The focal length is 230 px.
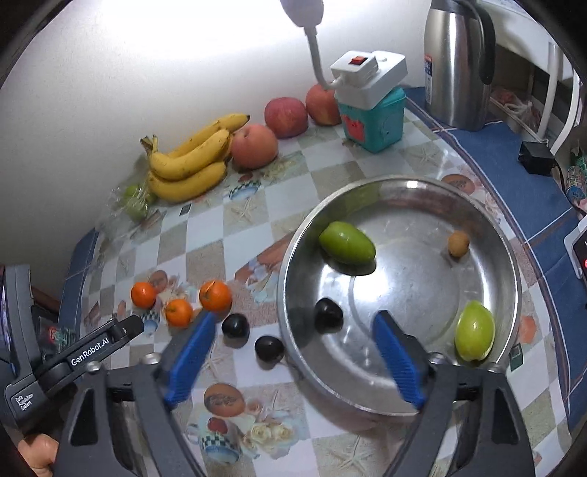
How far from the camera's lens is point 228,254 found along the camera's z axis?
0.276 m

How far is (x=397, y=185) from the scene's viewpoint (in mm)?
217

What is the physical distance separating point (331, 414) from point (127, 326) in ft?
0.657

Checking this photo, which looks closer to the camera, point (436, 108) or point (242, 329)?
point (242, 329)

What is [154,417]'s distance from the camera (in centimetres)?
4.3

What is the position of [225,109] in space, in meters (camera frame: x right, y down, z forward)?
(-0.130, -0.275, 0.356)

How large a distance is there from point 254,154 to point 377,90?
0.194m

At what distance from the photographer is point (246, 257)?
266 mm

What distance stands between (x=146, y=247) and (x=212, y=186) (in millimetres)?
161

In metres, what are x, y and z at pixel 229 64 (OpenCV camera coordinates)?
(-0.114, -0.336, 0.287)

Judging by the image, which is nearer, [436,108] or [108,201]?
[436,108]

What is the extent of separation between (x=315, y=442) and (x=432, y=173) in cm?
33.5

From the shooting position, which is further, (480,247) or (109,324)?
(480,247)

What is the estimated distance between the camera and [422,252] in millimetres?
205

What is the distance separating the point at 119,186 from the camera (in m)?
0.435

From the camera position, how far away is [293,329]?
0.183 m

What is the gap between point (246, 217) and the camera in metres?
0.294

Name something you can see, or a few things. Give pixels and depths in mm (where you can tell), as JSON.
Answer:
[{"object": "steel bowl", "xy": [512, 264]}, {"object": "small tan round fruit", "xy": [459, 243], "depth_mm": 179}, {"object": "dark plum", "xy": [328, 315], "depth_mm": 189}]
